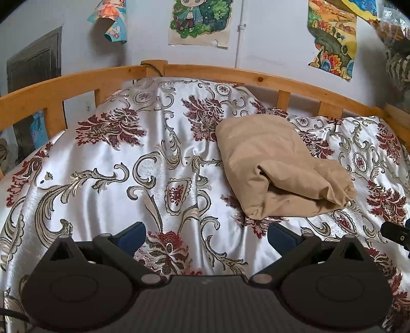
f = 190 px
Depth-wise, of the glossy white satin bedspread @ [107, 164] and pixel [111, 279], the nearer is pixel [111, 279].
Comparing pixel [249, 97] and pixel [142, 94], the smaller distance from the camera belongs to pixel [142, 94].
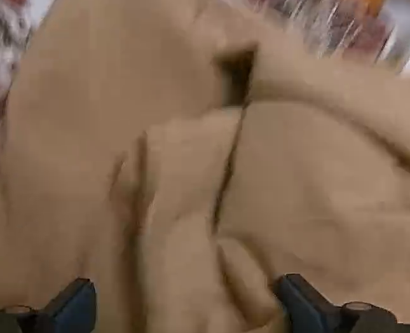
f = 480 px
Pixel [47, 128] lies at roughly 174 millimeters from the camera.
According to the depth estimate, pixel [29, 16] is 208 millimeters from the camera.
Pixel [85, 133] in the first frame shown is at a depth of 276 millimeters.
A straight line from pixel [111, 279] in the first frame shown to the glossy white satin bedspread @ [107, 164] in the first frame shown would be 227 millimeters long.
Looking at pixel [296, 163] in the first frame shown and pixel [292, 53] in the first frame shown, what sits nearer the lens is pixel [296, 163] in the first frame shown.
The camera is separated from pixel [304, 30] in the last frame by 322 millimeters.
